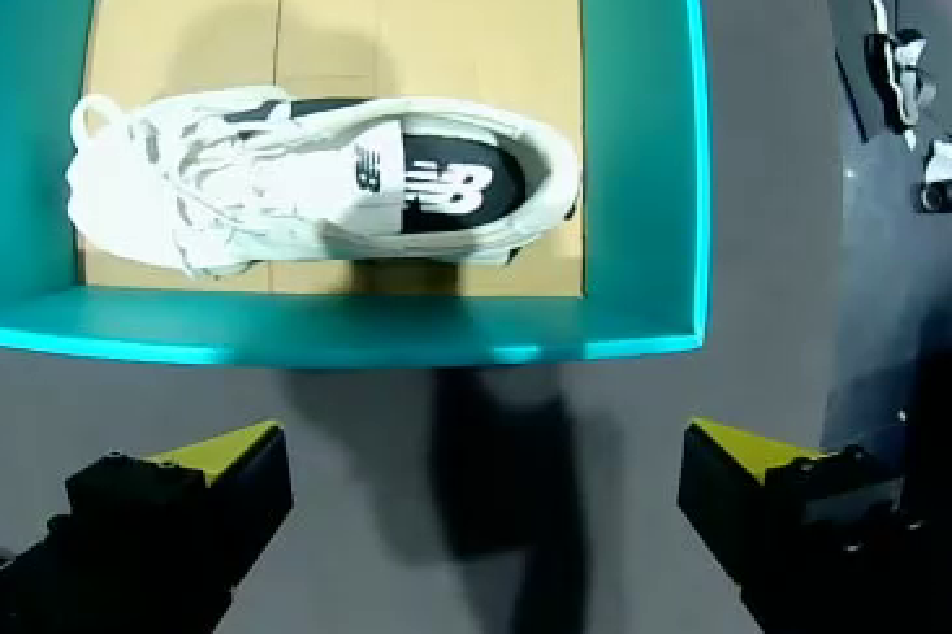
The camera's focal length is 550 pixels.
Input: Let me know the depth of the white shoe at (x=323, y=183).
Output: Approx. 24.7 cm.
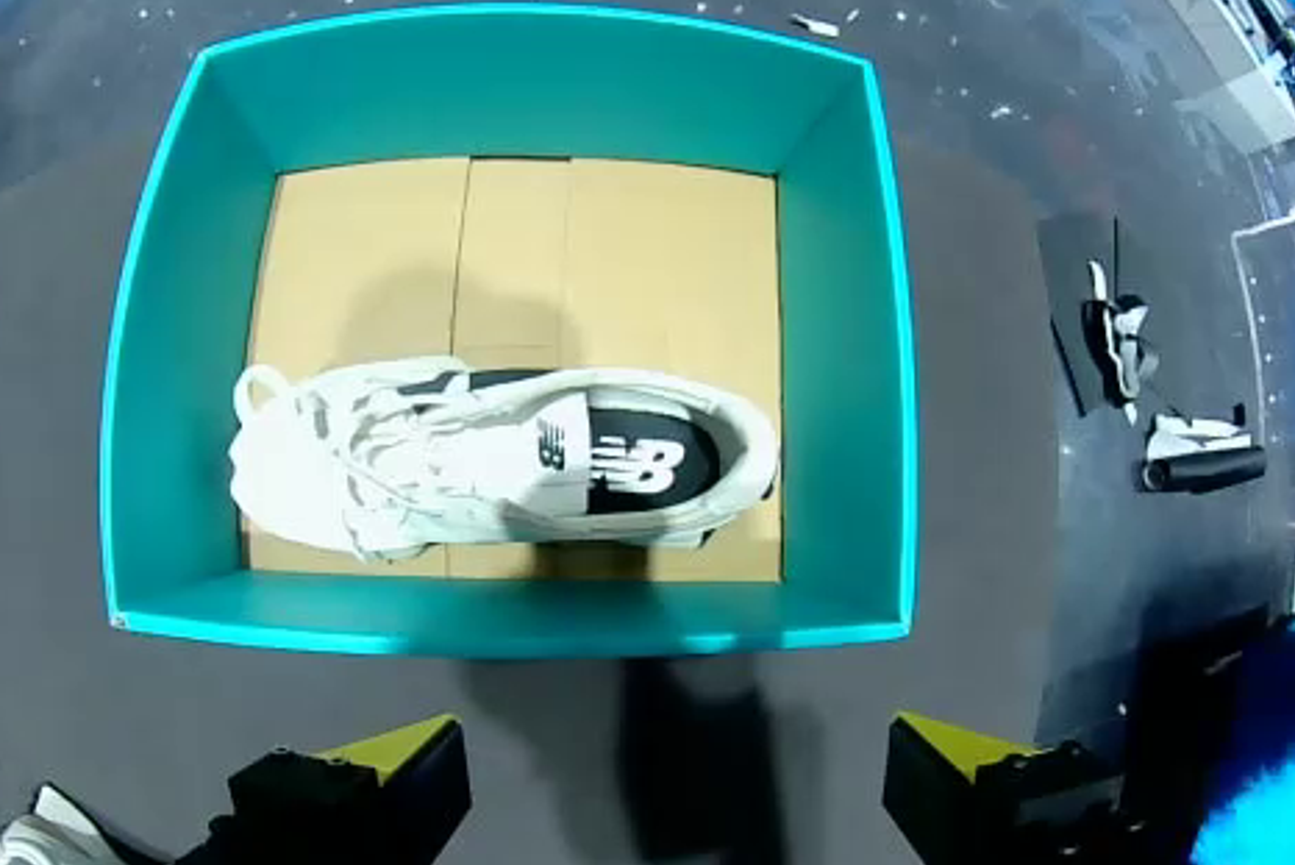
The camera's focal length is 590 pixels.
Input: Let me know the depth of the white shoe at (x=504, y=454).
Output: Approx. 24.7 cm.
